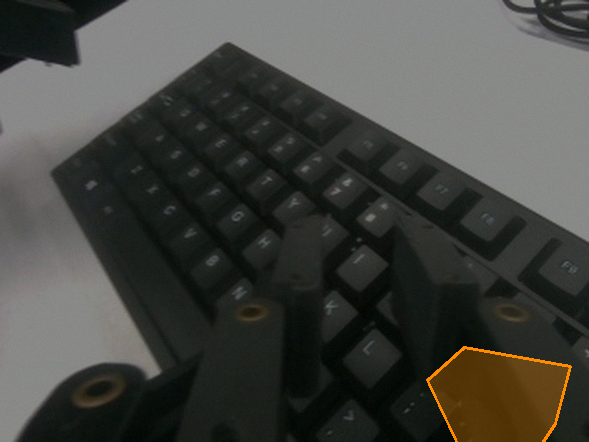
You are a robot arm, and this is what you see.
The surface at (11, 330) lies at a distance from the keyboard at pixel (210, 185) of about 11.4 cm.
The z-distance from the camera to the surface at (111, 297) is 18.6 cm.
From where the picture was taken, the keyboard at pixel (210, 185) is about 18.0 cm away.
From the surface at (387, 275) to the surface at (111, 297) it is 12.6 cm.
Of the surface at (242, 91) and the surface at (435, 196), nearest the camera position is the surface at (435, 196).
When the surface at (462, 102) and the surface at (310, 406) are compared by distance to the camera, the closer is the surface at (310, 406).
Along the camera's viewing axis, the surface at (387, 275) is 13.2 cm out.
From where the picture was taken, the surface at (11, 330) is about 19.1 cm away.
